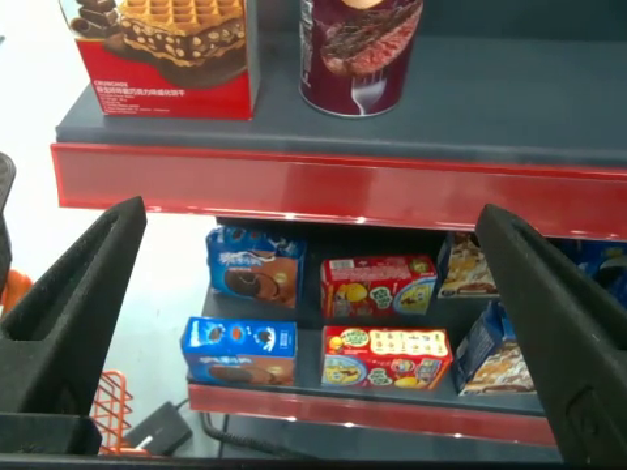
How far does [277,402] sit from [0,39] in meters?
2.511

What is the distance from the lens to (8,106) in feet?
5.648

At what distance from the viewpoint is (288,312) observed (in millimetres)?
611

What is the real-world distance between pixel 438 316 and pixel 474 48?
39.0 centimetres

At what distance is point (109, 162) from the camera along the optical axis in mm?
240

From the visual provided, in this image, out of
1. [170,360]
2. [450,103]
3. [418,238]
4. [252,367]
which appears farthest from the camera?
[170,360]

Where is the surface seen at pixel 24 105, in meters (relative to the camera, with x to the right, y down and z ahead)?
(-1.240, -0.558, 1.732)

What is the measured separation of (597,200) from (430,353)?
0.290m

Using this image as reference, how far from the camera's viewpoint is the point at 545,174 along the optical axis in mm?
239

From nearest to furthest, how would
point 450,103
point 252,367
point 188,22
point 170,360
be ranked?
1. point 188,22
2. point 450,103
3. point 252,367
4. point 170,360

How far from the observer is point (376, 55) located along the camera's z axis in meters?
0.230

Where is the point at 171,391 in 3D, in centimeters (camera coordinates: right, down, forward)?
(-35.0, 38.6, 102.5)

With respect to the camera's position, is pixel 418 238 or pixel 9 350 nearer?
pixel 9 350

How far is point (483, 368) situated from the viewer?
49.3 centimetres

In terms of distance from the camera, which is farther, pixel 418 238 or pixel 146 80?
pixel 418 238

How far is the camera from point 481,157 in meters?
0.242

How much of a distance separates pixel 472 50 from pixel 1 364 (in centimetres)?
33.3

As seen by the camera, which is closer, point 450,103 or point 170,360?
point 450,103

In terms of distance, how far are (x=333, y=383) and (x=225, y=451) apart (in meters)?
0.460

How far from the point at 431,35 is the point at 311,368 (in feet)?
1.309

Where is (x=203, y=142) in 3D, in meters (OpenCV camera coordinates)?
(-0.064, -0.053, 0.244)

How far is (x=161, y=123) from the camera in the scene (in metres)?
0.248

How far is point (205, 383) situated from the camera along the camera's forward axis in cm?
53.6
